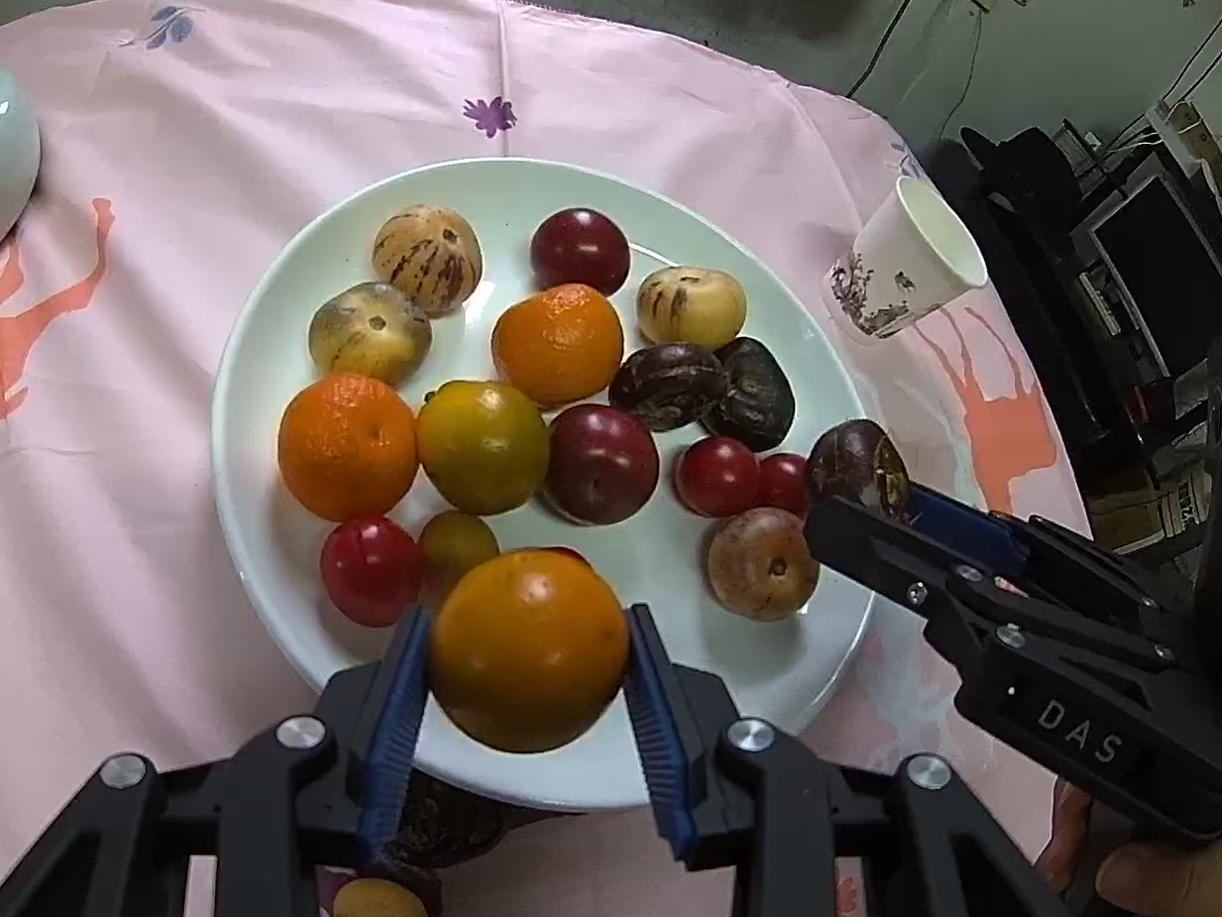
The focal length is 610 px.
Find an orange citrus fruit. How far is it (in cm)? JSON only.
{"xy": [529, 648], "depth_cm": 9.8}
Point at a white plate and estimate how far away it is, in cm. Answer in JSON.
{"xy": [286, 301], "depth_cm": 19.8}
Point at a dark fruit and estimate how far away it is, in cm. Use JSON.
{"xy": [445, 827], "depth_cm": 15.1}
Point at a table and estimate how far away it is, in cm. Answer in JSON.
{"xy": [29, 629], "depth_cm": 15.0}
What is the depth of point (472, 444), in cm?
17.5
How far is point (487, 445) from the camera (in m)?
0.175
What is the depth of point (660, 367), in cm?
20.8
